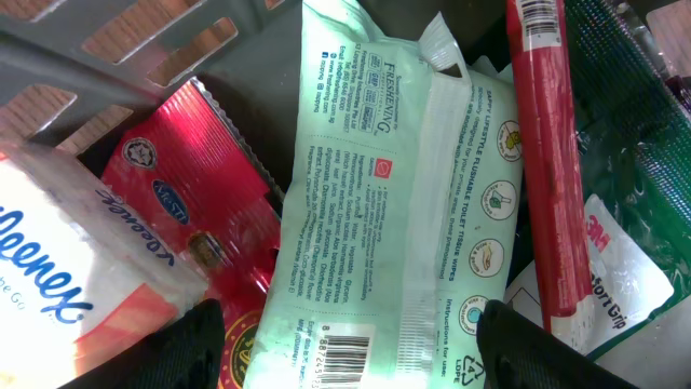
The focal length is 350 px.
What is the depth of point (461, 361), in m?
0.109
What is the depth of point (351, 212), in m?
0.094
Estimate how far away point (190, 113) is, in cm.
10.1
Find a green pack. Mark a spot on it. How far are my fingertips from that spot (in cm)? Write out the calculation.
Where the fingertips would meet: at (344, 318), depth ≈ 9.5 cm
Green pack: at (347, 330), depth ≈ 9.3 cm
Ahead = object depth - fingertip depth = 9.3 - 9.5 = -0.2 cm
Right of the fingertips ≈ 0.1 cm
Down from the fingertips ≈ 0.2 cm
Distance = √(ahead² + right² + down²) = √((-0.2)² + 0.1² + 0.2²) = 0.3 cm
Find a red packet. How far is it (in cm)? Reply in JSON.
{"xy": [536, 22], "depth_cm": 9.9}
